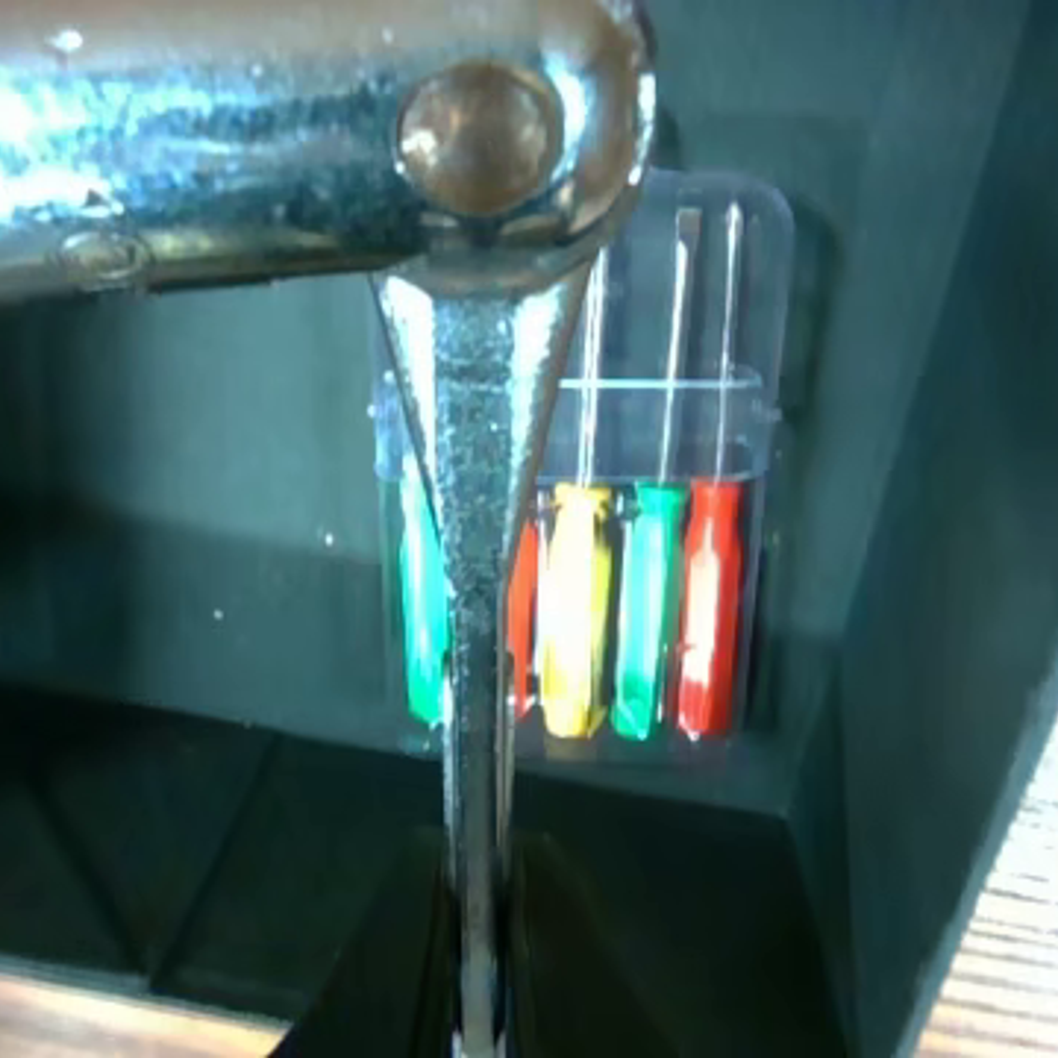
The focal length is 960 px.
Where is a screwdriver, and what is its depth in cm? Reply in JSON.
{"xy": [650, 533], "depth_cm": 18.6}
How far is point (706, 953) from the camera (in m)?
0.175
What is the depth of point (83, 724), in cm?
21.3
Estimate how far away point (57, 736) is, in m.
0.207
